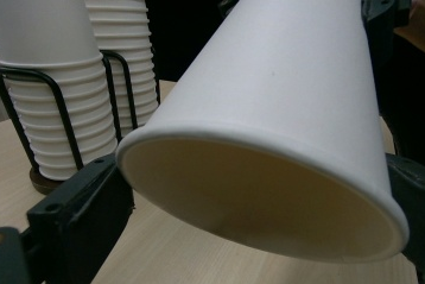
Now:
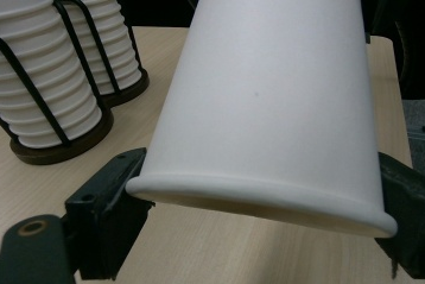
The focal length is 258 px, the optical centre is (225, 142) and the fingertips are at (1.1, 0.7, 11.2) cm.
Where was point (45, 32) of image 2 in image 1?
[91, 81]
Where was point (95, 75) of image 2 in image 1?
[121, 119]
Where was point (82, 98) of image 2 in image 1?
[107, 138]
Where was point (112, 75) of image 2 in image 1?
[135, 121]
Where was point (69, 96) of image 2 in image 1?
[97, 136]
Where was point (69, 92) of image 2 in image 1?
[98, 132]
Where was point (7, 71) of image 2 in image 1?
[52, 109]
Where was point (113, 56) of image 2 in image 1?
[139, 105]
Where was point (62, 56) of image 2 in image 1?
[100, 101]
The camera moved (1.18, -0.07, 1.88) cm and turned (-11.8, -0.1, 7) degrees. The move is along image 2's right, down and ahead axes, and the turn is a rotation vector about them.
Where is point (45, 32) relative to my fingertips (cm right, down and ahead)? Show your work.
In image 1: (91, 81)
Lens distortion: small
With the camera's turn undone = (91, 81) rotated by (11.8, 0.1, -7) degrees = (72, 40)
Parallax in x = 72 - 45 = 27 px
Pixels from centre = 72 - 225 = -153 px
Depth = (focal length · move right - pixels from centre · move ahead) / parallax = (258 · 1.18 - (-153) · 1.88) / 27 = (304.44 - (-287.64)) / 27 = 592.08 / 27 = 21.9 cm
Right of the camera ≈ -15.5 cm
Down from the camera ≈ -9.4 cm
Offset = (right, down, depth) - fingertips = (-15.5, -9.4, 21.9) - (1.1, 0.7, 11.2) = (-16.6, -10.1, 10.7) cm
Would the fingertips close on that exact spot? no
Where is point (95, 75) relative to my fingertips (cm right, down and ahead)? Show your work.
In image 1: (121, 119)
Lens distortion: small
With the camera's turn undone = (121, 119) rotated by (11.8, 0.1, -7) degrees = (112, 77)
Parallax in x = 112 - 95 = 17 px
Pixels from centre = 112 - 225 = -113 px
Depth = (focal length · move right - pixels from centre · move ahead) / parallax = (258 · 1.18 - (-113) · 1.88) / 17 = (304.44 - (-212.44)) / 17 = 516.88 / 17 = 30.4 cm
Right of the camera = (x - centre x) · depth / focal length = (95 - 225) · 30.4 / 258 = -15.3 cm
Down from the camera = (y - centre y) · depth / focal length = (75 - 142) · 30.4 / 258 = -7.9 cm
Offset = (right, down, depth) - fingertips = (-15.3, -7.9, 30.4) - (1.1, 0.7, 11.2) = (-16.4, -8.6, 19.2) cm
Would the fingertips close on that exact spot? no
